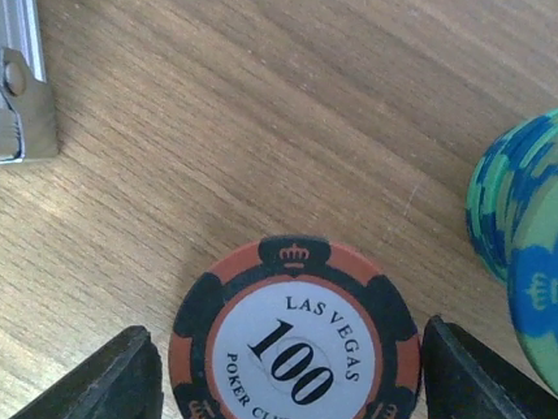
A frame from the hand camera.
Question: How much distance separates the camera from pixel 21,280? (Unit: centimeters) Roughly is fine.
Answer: 11

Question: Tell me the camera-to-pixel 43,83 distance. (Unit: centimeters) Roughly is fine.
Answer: 10

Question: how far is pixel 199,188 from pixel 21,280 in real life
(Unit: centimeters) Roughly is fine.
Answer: 4

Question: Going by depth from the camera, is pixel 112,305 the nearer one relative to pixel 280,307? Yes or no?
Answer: No.

